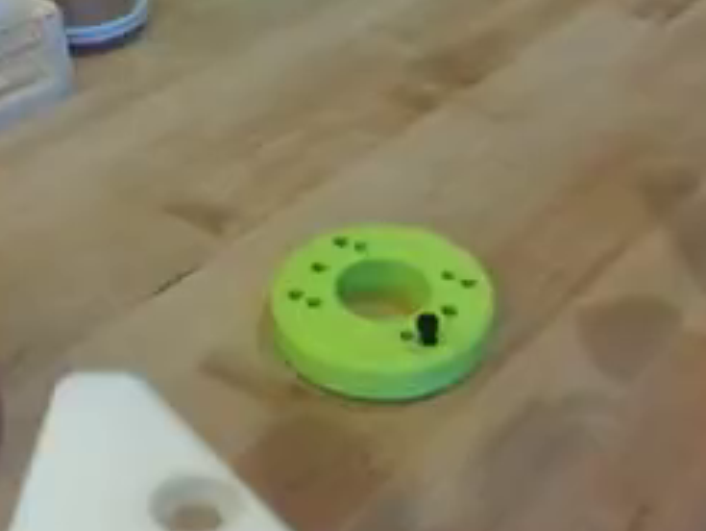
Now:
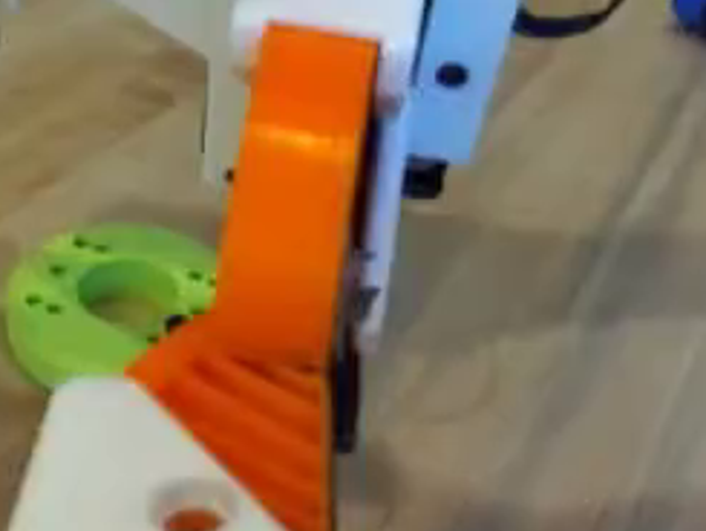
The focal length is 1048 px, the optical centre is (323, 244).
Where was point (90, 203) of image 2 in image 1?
[352, 204]
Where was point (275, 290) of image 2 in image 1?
moved
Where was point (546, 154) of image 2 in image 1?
out of view
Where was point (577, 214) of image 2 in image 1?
out of view
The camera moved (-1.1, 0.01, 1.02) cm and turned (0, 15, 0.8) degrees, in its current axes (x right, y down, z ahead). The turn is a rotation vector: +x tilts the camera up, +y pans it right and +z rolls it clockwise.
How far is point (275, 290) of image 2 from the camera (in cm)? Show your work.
Same point in image 1: it moved, so can't triangulate
Depth by eye: about 12.5 cm
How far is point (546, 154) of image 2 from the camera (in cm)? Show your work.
Same point in image 1: out of view, so can't triangulate
Depth by eye: about 56.1 cm
